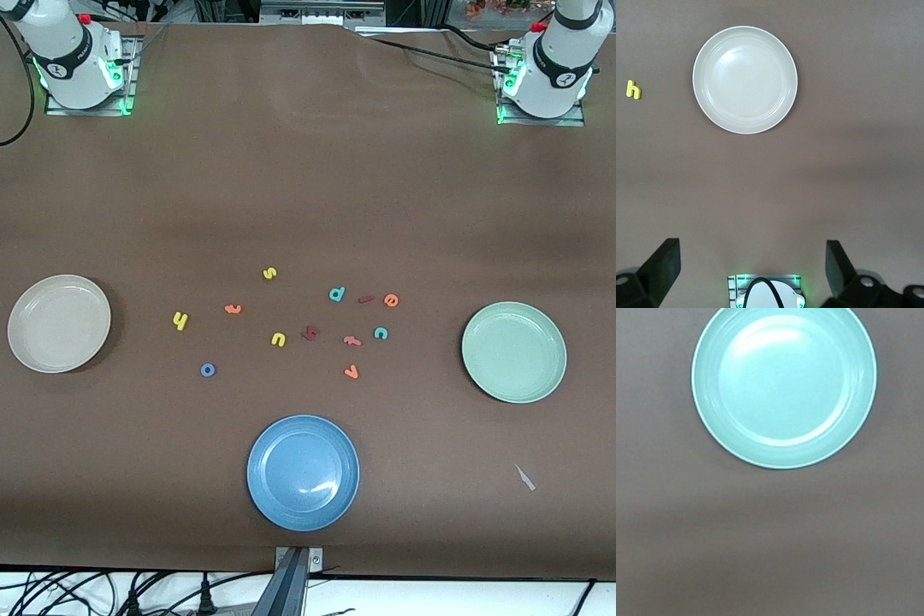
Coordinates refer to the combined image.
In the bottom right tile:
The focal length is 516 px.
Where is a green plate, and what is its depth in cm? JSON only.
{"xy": [782, 373], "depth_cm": 56.8}
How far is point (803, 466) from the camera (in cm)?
58.4
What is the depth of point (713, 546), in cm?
59.8
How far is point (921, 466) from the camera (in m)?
0.588
